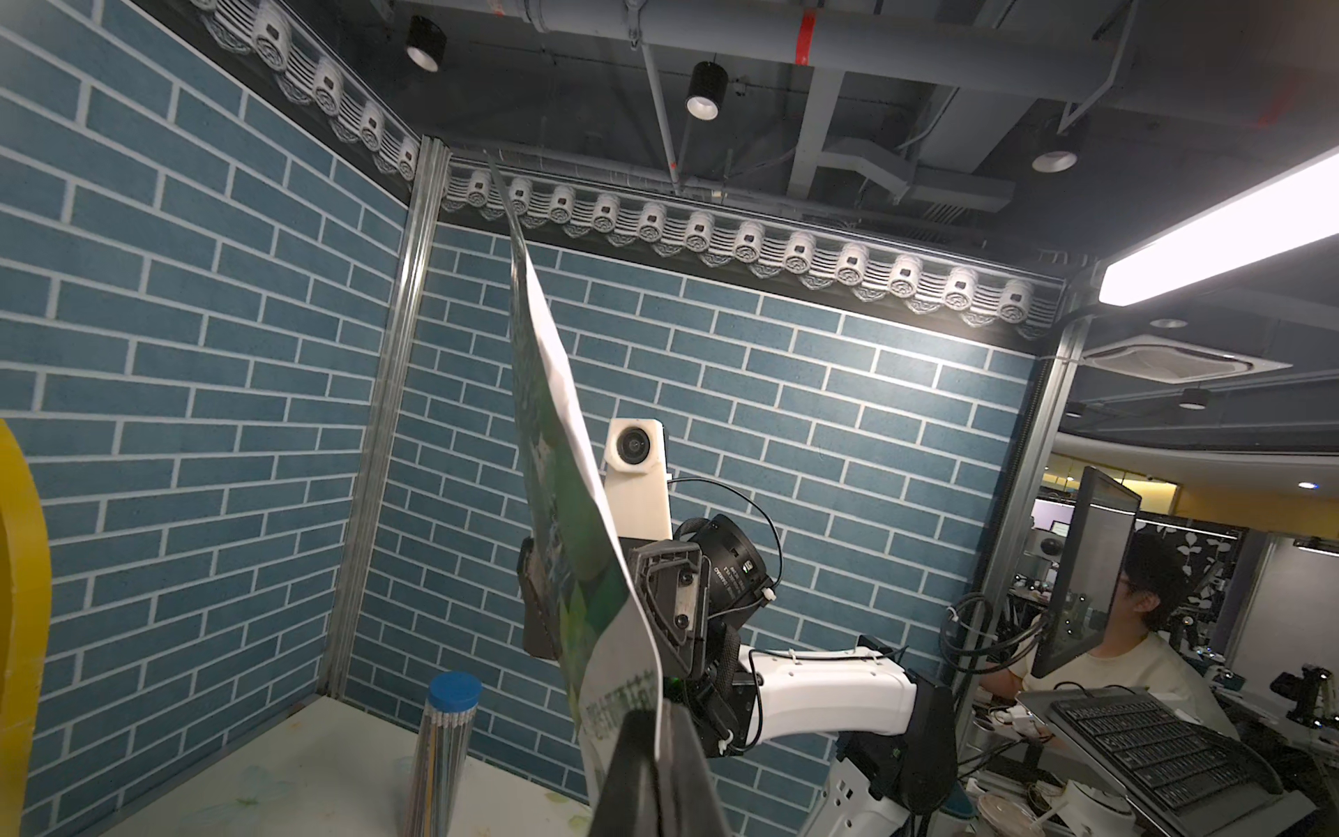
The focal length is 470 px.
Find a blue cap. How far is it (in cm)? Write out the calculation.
Location: (453, 690)
Opposite edges: (429, 692), (480, 692)
Size in the image = 480 - 429 = 51 px
Physical size ≈ 6.4 cm
Depth = focal length × physical size / size in the image = 470 × 6.4 / 51 = 59.0 cm
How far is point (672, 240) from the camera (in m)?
0.742
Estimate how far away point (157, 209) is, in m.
0.485
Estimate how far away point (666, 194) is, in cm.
74.4
